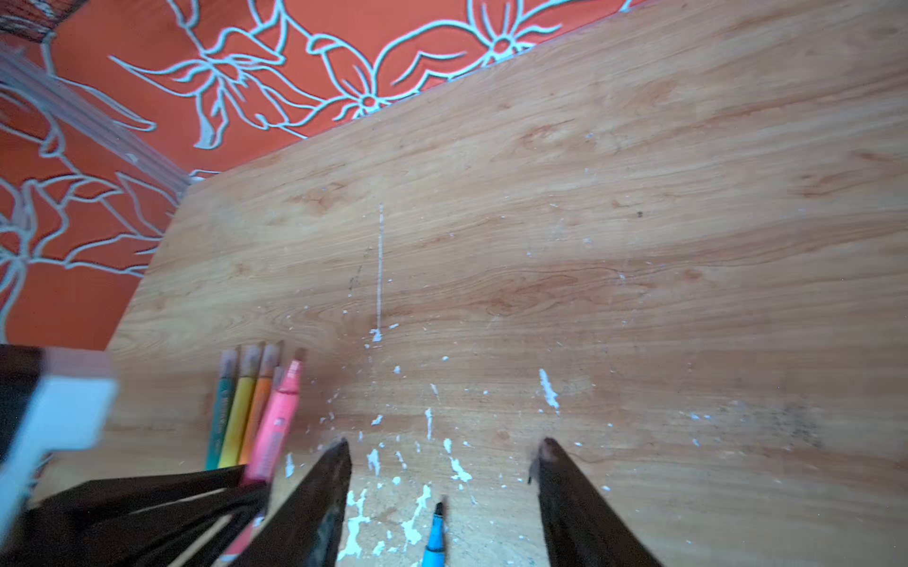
Q1. State whether the fingertips appear to the right or left of the pink pen near <285, 396> in the image. Answer in JSON.
A1. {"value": "right"}

Q2. Thinking about the pink pen near <285, 396>, would the yellow pen near <250, 353> need to go farther away from the camera or closer to the camera to end up in the same spot? Answer in JSON.
A2. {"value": "closer"}

Q3. Answer left or right: which side of the yellow pen near <250, 353> is the hand on in the photo? Answer in JSON.
A3. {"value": "right"}

